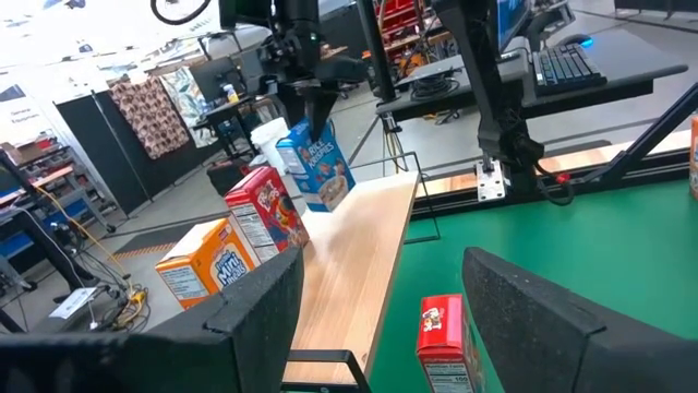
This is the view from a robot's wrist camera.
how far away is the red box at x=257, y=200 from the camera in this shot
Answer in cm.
43.8
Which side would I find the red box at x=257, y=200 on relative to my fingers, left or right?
left
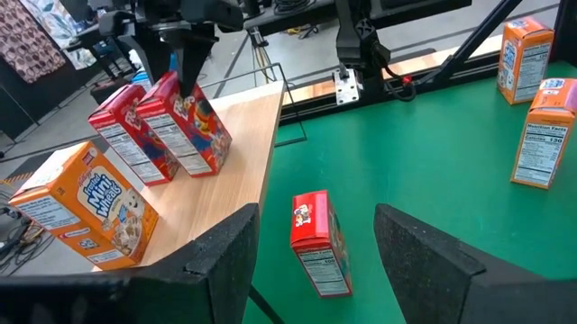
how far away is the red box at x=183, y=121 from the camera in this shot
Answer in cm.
34.6
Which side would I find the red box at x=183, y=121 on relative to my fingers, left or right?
left
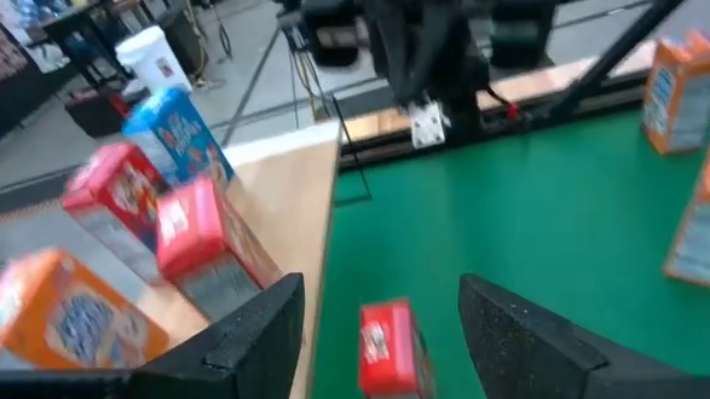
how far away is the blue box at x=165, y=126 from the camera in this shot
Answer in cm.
40.1
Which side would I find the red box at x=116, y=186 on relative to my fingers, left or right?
left
